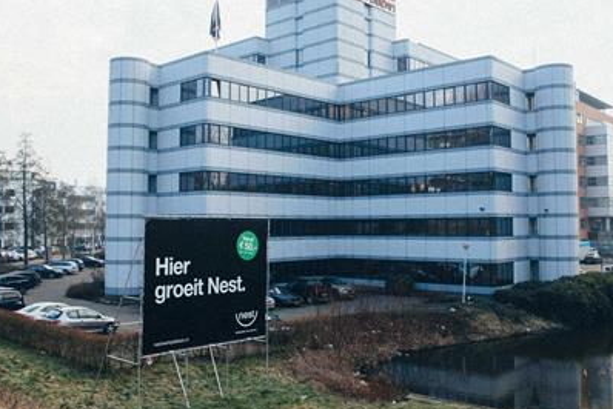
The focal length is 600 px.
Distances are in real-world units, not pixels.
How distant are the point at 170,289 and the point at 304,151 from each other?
109 feet

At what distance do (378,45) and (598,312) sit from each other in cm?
3439

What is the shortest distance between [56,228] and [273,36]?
3609 centimetres

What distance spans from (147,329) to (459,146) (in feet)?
112

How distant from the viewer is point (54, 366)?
73.4 ft

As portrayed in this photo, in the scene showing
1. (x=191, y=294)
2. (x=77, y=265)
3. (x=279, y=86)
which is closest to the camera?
(x=191, y=294)

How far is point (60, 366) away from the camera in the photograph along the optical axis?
22379mm

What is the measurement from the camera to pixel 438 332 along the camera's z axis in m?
35.0

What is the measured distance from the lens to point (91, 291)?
44.9 m

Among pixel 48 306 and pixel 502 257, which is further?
pixel 502 257

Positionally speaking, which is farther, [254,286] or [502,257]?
[502,257]

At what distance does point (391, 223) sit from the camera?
50492mm

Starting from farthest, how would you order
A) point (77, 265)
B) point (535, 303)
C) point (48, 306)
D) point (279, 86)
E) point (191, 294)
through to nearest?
point (77, 265) > point (279, 86) > point (535, 303) > point (48, 306) > point (191, 294)

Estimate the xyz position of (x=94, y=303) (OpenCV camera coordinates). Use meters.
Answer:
(-14.41, 6.73, 41.86)

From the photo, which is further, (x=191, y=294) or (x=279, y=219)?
(x=279, y=219)

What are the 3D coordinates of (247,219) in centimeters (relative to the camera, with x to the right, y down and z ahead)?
(-202, 49, 2080)

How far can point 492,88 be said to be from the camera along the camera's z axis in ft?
150

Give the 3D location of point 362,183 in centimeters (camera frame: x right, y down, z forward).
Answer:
(492, -184, 5257)

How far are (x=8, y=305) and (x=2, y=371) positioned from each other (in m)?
15.2

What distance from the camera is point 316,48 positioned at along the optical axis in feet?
194

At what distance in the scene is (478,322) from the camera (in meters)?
37.6

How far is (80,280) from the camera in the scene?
56.7m

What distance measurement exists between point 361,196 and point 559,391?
95.8 feet
